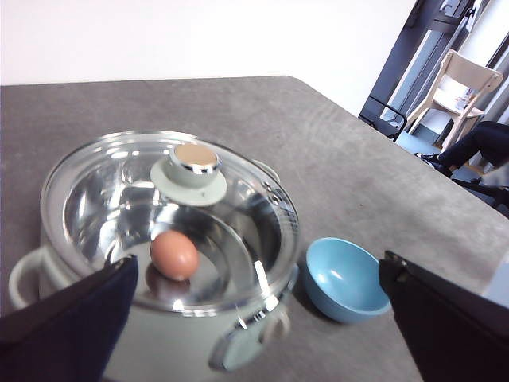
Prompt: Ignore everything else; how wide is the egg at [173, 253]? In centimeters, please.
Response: Around 6 cm across.

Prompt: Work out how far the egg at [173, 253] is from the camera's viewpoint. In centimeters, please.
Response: The depth is 36 cm.

